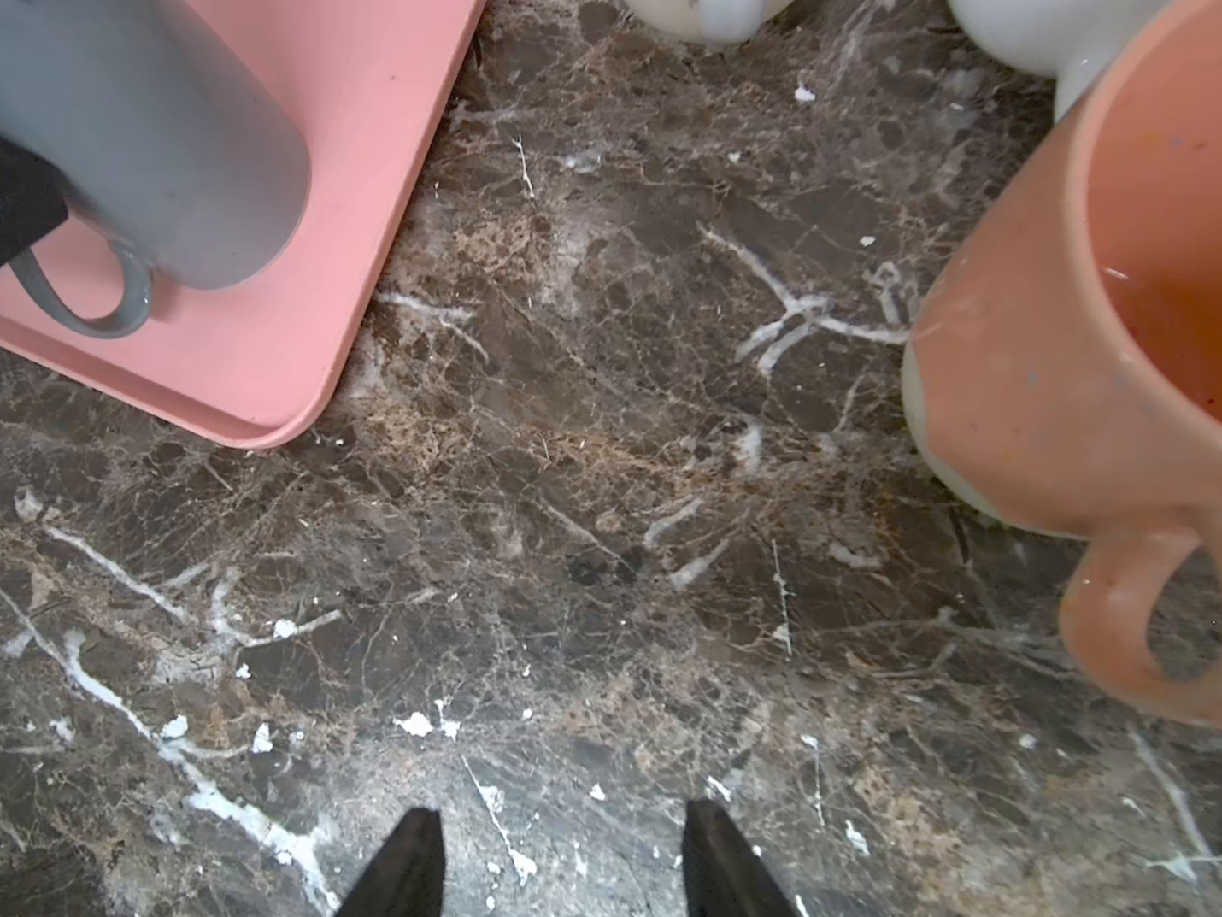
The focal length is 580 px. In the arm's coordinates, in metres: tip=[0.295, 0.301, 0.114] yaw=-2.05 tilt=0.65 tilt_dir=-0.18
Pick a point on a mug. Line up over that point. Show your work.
Mug: pixel (143, 134)
Spot straight below the gripper: (623, 715)
Error right in the image ≈ -0.143 m
Error up in the image ≈ 0.174 m
Image right, in the arm's axes = (cos(yaw), sin(yaw)) = (cos(-2.05), sin(-2.05)) = (-0.461, -0.887)
Image up, in the arm's axes = (-sin(yaw), cos(yaw)) = (0.887, -0.461)
Move = error right × image right + error up × image up = -0.143 × (-0.461, -0.887) + 0.174 × (0.887, -0.461) = (0.220, 0.047) m
Goal = tip + move = (0.295, 0.301) + (0.220, 0.047) = (0.515, 0.348) m
Length of the move = √(0.220² + 0.047²) = 0.225 m
Already lined up (within 0.02 m)? 0.225 ≥ 0.02, so no
